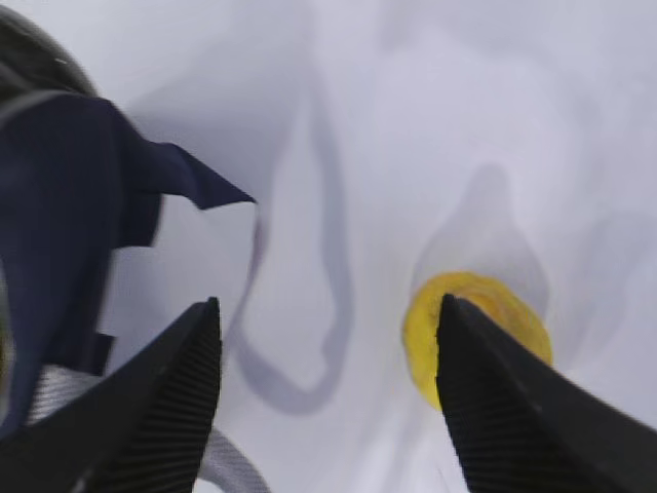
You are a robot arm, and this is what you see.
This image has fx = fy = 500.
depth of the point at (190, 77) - 0.43 m
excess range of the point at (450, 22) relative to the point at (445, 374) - 0.23 m
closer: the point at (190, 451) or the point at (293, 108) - The point at (190, 451)
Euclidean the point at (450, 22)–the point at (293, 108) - 0.13 m
